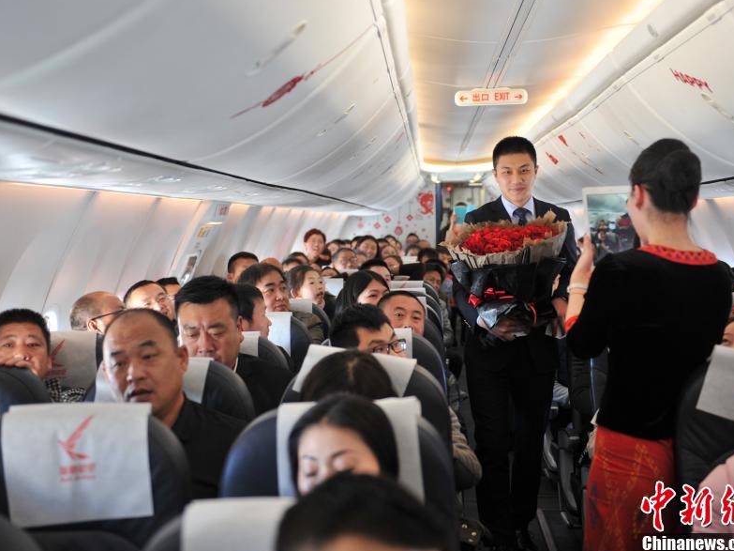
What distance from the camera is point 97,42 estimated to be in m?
2.25

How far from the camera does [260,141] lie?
4985 mm

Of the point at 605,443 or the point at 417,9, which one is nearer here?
the point at 605,443

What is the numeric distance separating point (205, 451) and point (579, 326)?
138cm

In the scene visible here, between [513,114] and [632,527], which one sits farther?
[513,114]

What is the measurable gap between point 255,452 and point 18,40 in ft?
4.15

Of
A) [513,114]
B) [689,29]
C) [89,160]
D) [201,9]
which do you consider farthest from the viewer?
[513,114]

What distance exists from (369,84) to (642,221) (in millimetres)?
3699

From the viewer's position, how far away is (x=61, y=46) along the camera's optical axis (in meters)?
2.16

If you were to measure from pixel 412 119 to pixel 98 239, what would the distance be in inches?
175

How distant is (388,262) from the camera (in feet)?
36.3

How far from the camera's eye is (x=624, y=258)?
2.54 meters

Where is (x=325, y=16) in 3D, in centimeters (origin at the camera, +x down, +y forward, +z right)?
(-127, 370, -20)

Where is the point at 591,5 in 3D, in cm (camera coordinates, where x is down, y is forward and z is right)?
(-218, 609, 182)

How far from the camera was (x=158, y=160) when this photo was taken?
166 inches

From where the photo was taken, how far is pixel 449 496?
1977 mm

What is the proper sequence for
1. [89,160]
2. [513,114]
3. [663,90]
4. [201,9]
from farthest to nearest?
[513,114] → [663,90] → [89,160] → [201,9]

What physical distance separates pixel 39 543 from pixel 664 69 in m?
5.20

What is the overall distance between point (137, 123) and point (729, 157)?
16.0 feet

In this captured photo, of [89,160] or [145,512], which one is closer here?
[145,512]

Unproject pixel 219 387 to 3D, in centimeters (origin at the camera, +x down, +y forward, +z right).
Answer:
(43, 289, -57)

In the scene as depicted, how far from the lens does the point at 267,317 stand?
463 centimetres

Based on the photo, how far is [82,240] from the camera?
6.65 meters
